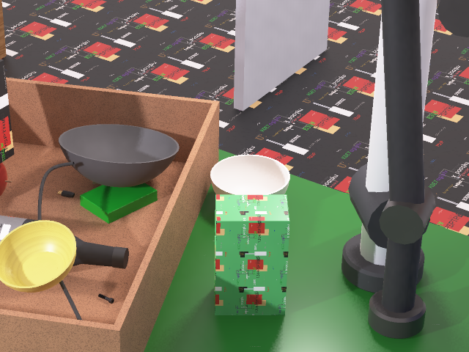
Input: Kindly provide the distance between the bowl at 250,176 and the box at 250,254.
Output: 1.1 ft.
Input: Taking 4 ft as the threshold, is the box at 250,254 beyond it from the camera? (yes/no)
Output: Yes.
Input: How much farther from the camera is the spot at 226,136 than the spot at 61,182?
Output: 5.6 ft.
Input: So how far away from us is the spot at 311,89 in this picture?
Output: 13.3 ft.
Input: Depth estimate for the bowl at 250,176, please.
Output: 6.7 ft.
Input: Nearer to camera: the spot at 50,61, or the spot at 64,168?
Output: The spot at 64,168.
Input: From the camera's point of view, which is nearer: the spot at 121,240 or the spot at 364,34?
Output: The spot at 121,240.
